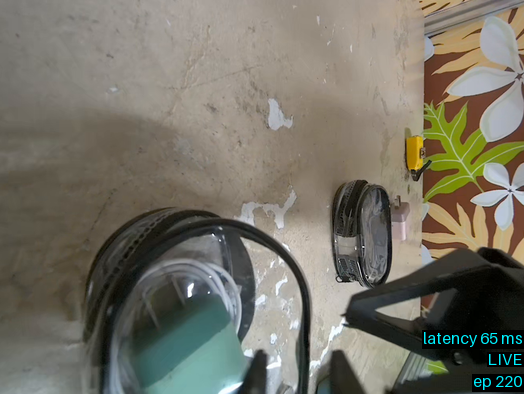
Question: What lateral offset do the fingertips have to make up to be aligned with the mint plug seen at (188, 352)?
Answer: 4.5cm left

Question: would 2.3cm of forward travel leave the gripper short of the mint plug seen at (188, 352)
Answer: No

